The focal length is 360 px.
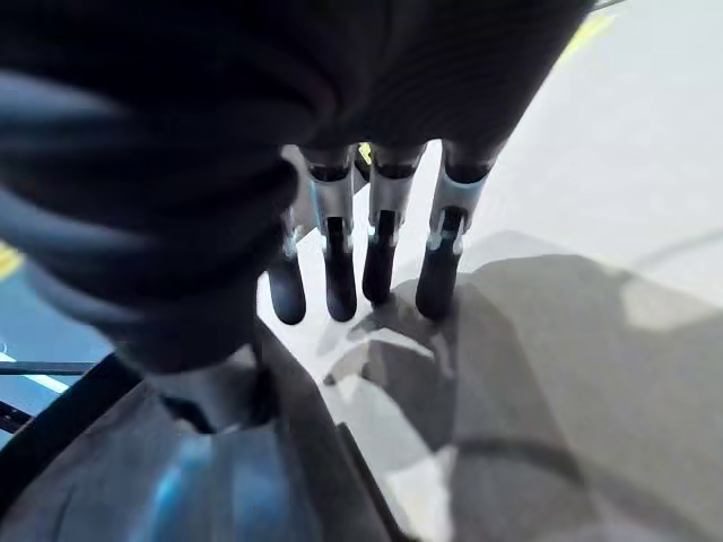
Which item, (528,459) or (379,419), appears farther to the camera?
(379,419)

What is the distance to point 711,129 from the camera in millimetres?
137

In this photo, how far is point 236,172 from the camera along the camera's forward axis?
5.4cm

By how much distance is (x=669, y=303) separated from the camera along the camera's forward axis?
0.326 ft

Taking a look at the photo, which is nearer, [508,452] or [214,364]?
[214,364]

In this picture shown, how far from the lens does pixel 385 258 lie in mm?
170

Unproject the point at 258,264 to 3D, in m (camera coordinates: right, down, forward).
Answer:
(-0.016, -0.005, 0.069)

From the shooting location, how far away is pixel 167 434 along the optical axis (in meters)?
0.12

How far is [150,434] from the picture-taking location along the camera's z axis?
4.60 inches

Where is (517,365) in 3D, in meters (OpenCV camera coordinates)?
(0.054, 0.024, 0.111)

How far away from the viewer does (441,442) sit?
0.11 m

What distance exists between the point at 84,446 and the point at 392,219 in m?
0.14

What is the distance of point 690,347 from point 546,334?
33 millimetres

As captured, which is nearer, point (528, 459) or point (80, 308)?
point (80, 308)

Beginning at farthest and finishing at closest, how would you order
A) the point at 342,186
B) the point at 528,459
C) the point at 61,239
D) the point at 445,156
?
1. the point at 342,186
2. the point at 445,156
3. the point at 528,459
4. the point at 61,239

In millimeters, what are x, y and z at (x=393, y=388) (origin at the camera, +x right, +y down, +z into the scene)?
(19, 37, 133)

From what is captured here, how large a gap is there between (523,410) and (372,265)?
0.09 meters

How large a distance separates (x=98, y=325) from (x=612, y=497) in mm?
107

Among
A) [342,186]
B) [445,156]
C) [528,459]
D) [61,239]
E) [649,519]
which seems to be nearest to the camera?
[61,239]

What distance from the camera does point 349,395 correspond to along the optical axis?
0.467 ft

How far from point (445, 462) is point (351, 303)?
9.0 centimetres

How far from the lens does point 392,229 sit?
159mm

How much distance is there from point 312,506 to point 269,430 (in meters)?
0.02
